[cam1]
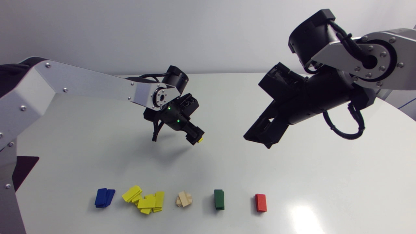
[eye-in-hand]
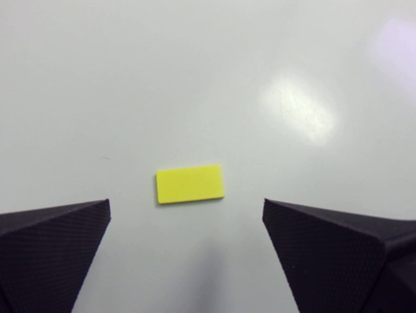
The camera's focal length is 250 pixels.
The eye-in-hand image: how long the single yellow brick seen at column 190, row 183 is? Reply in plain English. The actual length of the single yellow brick seen at column 190, row 183 is close to 0.042 m.
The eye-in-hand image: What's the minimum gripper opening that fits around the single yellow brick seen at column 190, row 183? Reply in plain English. To fit around the single yellow brick seen at column 190, row 183, the fingers should spread 0.022 m.
